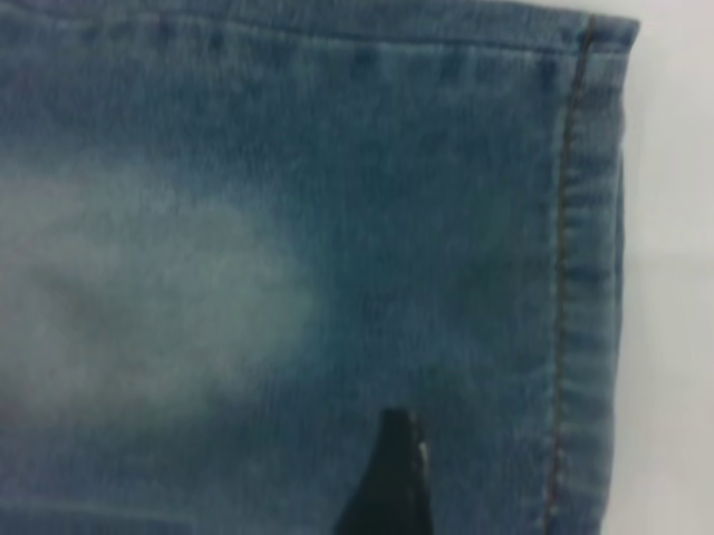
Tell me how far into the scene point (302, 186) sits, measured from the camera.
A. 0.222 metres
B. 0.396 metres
A.
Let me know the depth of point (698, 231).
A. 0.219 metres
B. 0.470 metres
A.
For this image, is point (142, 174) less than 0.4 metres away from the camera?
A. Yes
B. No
A.
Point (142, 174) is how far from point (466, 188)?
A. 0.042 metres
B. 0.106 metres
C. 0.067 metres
B.
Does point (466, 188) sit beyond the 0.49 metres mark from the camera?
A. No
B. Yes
A.
